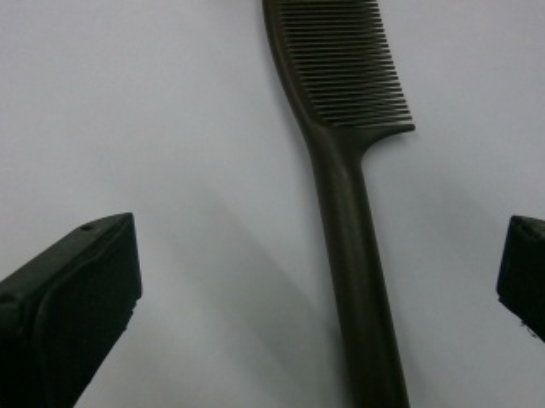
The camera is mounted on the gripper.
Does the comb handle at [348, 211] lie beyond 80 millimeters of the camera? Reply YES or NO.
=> YES
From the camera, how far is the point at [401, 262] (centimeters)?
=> 14.6
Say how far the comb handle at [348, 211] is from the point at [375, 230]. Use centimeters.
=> 2.1
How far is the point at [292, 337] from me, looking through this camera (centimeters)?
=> 14.0
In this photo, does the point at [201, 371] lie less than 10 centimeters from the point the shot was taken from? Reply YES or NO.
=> NO
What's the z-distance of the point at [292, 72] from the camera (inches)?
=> 5.8
